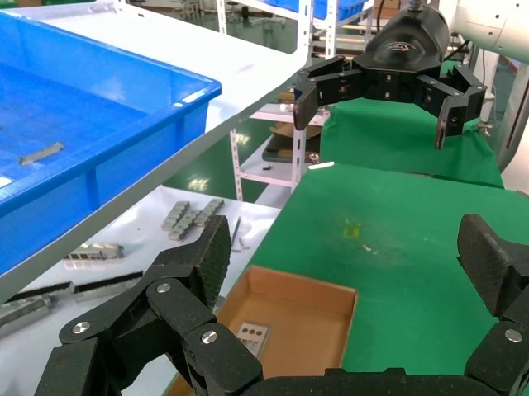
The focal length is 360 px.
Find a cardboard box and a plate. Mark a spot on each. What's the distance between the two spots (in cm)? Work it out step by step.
Cardboard box: at (306, 309), depth ~ 57.4 cm
Plate: at (252, 337), depth ~ 52.2 cm
Gap across the image ~ 8.0 cm
Depth gap = 57.4 - 52.2 = 5.2 cm
Total distance = sqrt(gap across the image**2 + depth gap**2) = sqrt(8.0**2 + 5.2**2) = 9.5 cm
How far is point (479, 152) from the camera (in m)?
1.359
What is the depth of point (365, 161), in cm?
148.7
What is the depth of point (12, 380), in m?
0.570
